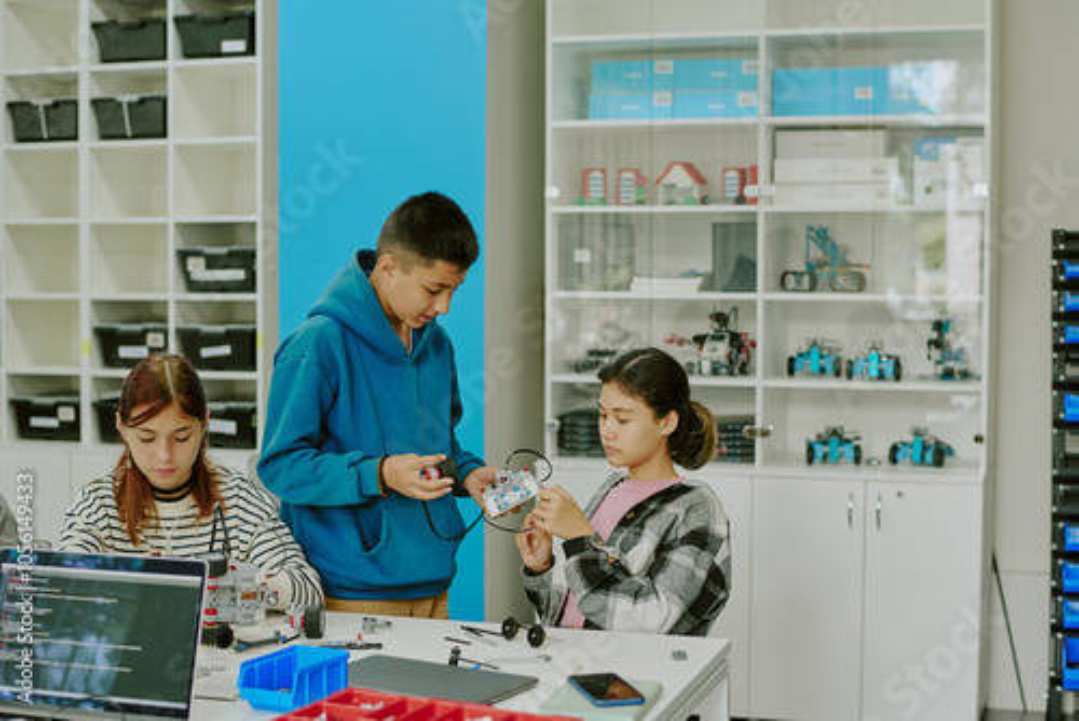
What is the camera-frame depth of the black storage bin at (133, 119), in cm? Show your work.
Edge pixels: (95, 118), (166, 116)
Real span parallel to the image plane: about 26.1 cm
Span in pixels = sqrt((166 - 95)^2 + (118 - 116)^2) = 71 px
Focal length: about 1270 px
Depth = focal length * real span / span in pixels = 1270 * 26.1 / 71 = 466.9 cm
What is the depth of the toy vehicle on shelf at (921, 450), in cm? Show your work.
Edge pixels: (888, 449), (955, 452)
Real span parallel to the image plane: about 22.3 cm
Span in pixels = sqrt((955 - 888)^2 + (452 - 449)^2) = 67 px
Depth = focal length * real span / span in pixels = 1270 * 22.3 / 67 = 422.7 cm
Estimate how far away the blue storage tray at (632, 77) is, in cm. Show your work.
Edge pixels: (591, 76), (674, 75)
Real span parallel to the image plane: about 29.1 cm
Span in pixels = sqrt((674 - 591)^2 + (76 - 75)^2) = 83 px
Depth = focal length * real span / span in pixels = 1270 * 29.1 / 83 = 445.3 cm
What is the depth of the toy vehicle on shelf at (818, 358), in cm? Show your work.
Edge pixels: (786, 358), (842, 358)
Real span parallel to the image plane: about 19.3 cm
Span in pixels = 842 - 786 = 56 px
Depth = focal length * real span / span in pixels = 1270 * 19.3 / 56 = 437.7 cm
